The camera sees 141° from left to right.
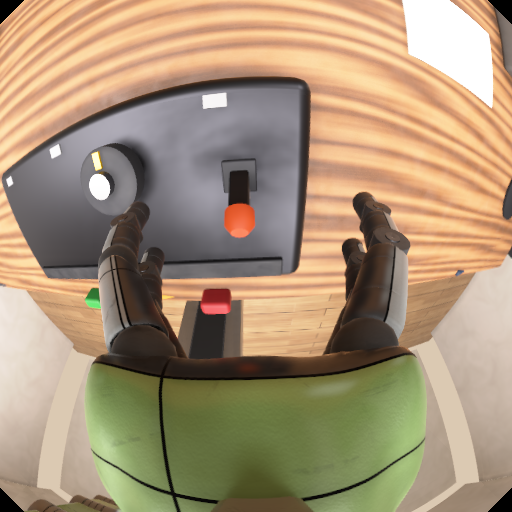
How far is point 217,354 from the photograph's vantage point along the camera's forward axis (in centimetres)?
74.0

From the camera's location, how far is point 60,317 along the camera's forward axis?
2013 millimetres

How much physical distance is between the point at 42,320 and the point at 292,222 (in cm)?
397.3

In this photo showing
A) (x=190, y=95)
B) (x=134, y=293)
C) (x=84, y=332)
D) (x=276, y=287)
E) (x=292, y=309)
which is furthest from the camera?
(x=84, y=332)

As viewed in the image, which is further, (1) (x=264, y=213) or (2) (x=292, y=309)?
(2) (x=292, y=309)

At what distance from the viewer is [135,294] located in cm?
5.5

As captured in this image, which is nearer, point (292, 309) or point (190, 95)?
point (190, 95)

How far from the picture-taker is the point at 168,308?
1755mm

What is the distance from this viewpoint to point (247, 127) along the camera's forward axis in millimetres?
181

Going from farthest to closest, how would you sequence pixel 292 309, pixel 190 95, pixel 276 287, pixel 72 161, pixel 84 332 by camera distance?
pixel 84 332
pixel 292 309
pixel 276 287
pixel 72 161
pixel 190 95

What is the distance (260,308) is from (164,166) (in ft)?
5.460

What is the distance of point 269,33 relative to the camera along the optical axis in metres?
0.169

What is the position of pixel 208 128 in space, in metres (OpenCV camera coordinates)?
(-0.048, -0.129, 0.179)

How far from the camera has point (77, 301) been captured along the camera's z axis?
1.744m

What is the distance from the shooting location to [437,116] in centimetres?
21.8

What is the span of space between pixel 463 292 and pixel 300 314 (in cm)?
261.9

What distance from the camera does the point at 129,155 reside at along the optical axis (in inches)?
6.79

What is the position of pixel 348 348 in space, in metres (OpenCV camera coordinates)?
(0.022, 0.022, 0.042)

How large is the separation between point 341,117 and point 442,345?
391.7 cm

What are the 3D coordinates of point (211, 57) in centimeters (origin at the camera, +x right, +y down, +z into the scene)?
(-6.2, -27.7, 19.1)

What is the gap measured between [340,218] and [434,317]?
3.307m

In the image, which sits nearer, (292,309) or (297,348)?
(292,309)

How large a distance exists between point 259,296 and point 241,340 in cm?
43.2
